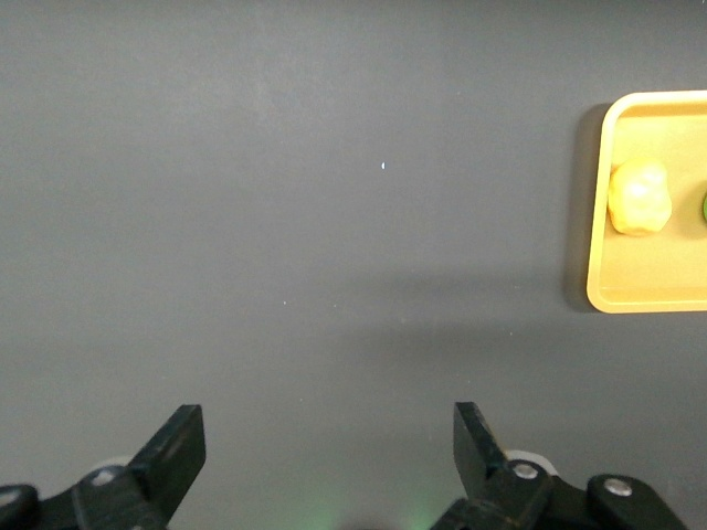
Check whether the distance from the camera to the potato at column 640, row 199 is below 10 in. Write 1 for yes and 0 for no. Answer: 0
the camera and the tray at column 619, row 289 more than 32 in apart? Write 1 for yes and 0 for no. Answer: 0
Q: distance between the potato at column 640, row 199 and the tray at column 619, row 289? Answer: 13.1 cm
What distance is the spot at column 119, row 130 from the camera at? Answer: 52.4 cm
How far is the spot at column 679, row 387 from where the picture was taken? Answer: 59.7 cm
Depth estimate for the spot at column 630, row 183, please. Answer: 49.2 cm
